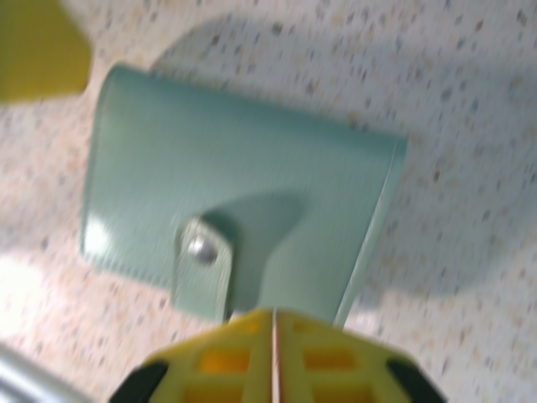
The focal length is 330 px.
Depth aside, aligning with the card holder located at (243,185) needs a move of 1.0 cm to the left and 3.1 cm up.
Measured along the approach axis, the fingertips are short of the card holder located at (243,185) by 3.1 cm.
